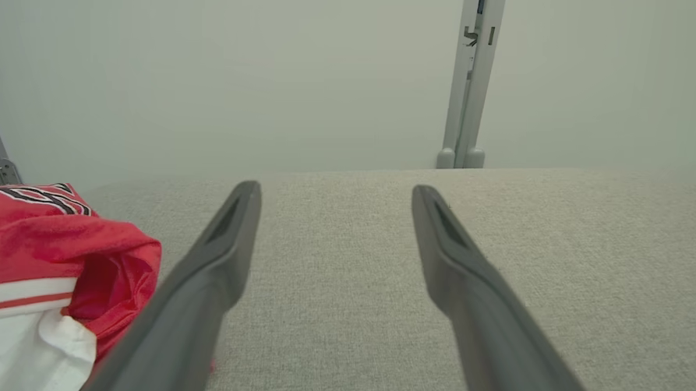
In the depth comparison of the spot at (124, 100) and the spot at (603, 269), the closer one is the spot at (603, 269).
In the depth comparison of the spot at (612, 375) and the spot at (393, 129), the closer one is the spot at (612, 375).
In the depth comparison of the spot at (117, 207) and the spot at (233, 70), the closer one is the spot at (117, 207).
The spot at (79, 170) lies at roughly 80cm from the camera.
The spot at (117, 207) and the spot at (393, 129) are 58cm apart.
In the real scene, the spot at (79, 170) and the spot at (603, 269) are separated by 94cm, point to point.
